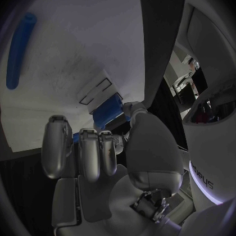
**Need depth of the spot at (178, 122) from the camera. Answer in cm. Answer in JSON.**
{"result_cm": 114.9}

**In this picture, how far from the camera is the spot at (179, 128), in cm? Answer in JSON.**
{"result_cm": 113.2}

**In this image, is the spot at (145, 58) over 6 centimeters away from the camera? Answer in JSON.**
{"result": true}

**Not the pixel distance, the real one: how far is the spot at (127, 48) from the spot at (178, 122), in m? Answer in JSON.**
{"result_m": 1.547}

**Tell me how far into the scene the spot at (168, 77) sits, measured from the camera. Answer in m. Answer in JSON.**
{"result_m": 1.175}

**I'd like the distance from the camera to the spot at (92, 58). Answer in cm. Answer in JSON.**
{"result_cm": 7.4}

